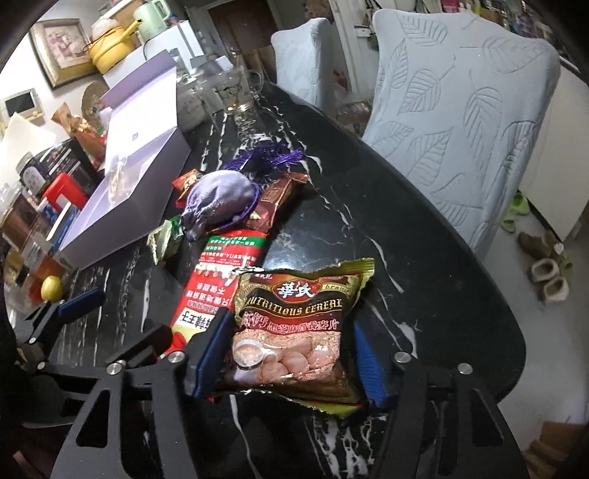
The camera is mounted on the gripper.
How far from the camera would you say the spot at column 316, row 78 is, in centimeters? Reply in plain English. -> The spot at column 316, row 78 is at a depth of 51.6 cm.
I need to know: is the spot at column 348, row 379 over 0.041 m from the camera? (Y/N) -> Y
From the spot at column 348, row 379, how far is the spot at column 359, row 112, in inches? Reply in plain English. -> The 3D distance between the spot at column 348, row 379 and the spot at column 359, row 112 comes to 69.9 in.
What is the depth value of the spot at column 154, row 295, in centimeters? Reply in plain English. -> The depth of the spot at column 154, row 295 is 18.4 cm.
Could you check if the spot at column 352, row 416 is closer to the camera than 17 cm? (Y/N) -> Y
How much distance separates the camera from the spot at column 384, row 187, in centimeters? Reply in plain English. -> From where the picture was taken, the spot at column 384, row 187 is about 18.1 cm away.
